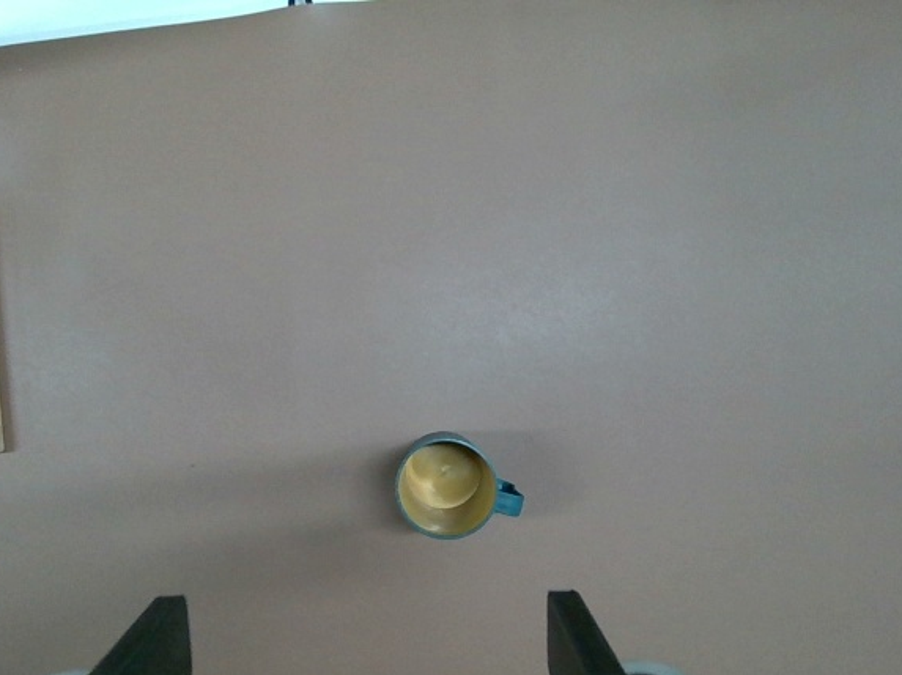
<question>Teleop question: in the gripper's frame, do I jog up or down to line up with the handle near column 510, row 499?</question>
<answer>down</answer>
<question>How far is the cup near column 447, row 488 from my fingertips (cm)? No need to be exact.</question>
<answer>41 cm</answer>
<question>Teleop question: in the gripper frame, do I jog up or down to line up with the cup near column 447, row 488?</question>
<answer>down</answer>
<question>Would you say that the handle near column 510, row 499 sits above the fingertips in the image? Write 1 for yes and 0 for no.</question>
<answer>1</answer>
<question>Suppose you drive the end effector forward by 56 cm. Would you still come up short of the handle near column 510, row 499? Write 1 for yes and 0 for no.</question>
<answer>0</answer>
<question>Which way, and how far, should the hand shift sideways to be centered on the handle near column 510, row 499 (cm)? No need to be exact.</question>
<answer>right by 10 cm</answer>
